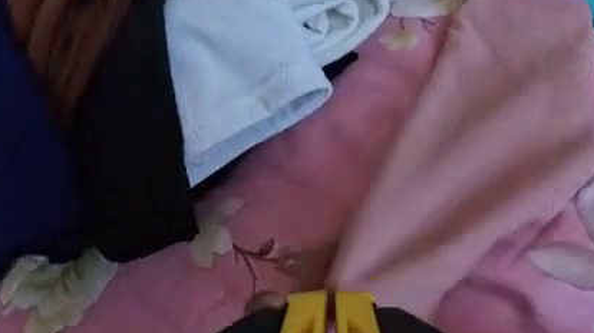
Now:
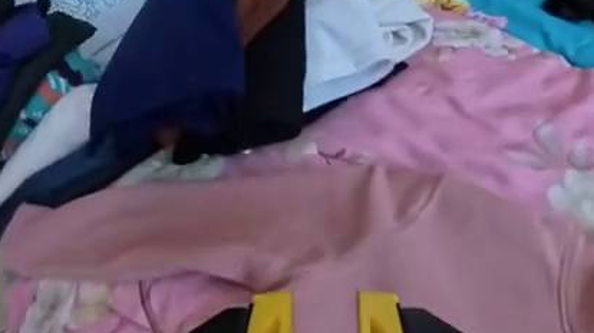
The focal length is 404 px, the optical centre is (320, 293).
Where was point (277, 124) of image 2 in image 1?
[154, 238]
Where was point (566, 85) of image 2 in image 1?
out of view
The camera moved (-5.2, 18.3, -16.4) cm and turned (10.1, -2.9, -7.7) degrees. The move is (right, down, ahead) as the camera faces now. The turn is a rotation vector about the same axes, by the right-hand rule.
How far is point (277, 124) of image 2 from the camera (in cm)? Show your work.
In image 1: (154, 238)
Lens distortion: too large to triangulate
Estimated depth ≈ 42.5 cm
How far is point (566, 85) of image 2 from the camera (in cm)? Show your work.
In image 1: out of view, so can't triangulate
Estimated depth ≈ 43.5 cm
